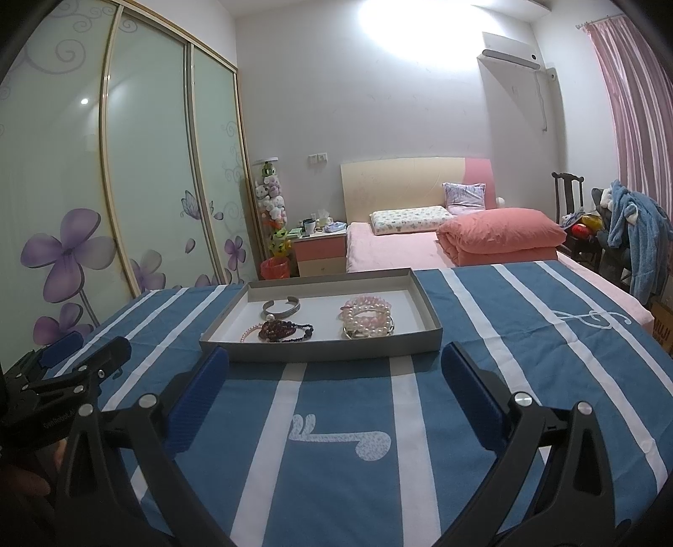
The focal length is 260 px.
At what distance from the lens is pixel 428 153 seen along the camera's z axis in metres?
2.10

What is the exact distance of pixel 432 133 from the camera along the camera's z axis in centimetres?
202.0

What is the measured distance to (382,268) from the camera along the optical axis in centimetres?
135.5

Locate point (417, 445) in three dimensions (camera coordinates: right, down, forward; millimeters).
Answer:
(72, 150, 183)

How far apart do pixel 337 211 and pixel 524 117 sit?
233.8 cm

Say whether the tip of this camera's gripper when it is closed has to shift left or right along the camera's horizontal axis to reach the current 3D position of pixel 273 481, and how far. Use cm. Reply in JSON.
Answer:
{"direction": "left", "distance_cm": 5.4}

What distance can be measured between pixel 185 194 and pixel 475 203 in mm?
2289

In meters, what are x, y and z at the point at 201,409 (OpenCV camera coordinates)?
(-0.051, 0.051, 0.079)

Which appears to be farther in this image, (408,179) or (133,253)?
(408,179)

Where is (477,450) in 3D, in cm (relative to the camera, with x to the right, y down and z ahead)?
(12.3, 15.3, 16.0)

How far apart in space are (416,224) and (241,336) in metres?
1.73

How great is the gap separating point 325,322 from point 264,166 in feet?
6.81

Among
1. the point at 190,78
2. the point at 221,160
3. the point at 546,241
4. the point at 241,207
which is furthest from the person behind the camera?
the point at 241,207

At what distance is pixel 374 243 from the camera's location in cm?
175.0

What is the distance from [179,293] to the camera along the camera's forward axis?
59.3cm

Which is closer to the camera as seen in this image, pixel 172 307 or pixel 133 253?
pixel 172 307

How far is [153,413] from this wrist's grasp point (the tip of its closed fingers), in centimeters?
9.3

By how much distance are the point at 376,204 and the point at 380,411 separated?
7.125 feet

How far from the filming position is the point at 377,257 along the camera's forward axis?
150.6cm

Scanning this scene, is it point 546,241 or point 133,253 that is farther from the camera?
point 546,241

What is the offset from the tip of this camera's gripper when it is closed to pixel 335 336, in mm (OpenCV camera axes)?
(-1, 51, 228)

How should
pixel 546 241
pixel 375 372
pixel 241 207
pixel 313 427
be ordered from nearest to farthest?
pixel 313 427
pixel 375 372
pixel 546 241
pixel 241 207

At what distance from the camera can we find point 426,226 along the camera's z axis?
72.63 inches

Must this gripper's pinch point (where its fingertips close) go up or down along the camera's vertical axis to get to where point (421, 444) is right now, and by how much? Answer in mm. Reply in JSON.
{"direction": "down", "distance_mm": 113}

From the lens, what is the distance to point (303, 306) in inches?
17.78

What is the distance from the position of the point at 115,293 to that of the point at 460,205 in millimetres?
2477

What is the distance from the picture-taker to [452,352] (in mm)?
98
